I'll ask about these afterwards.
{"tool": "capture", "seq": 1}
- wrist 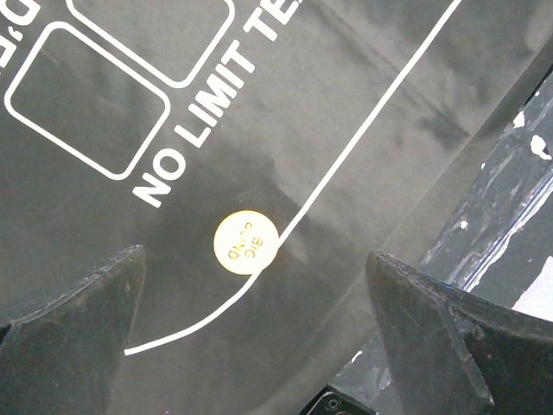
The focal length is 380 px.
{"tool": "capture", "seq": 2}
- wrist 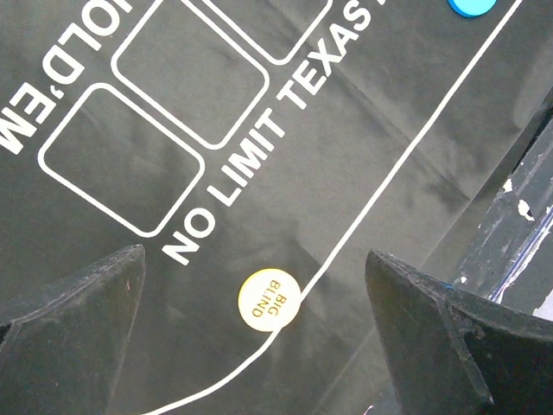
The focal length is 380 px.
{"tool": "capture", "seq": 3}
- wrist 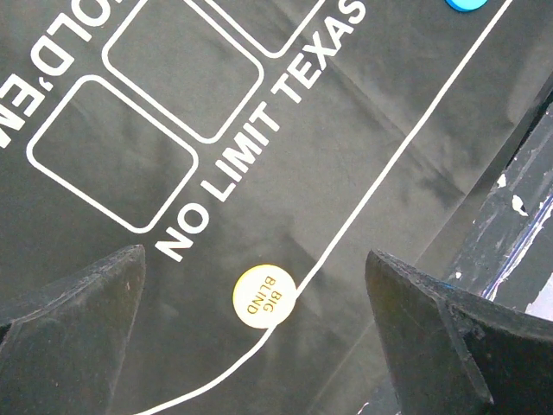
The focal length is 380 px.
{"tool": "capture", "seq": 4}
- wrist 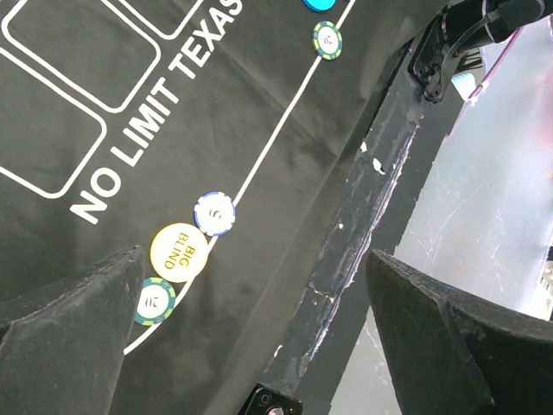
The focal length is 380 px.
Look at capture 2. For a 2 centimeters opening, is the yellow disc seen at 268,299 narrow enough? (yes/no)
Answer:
no
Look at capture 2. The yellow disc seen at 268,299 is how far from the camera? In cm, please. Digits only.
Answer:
29.8
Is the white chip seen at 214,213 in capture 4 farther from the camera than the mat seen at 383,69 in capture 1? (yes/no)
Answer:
yes
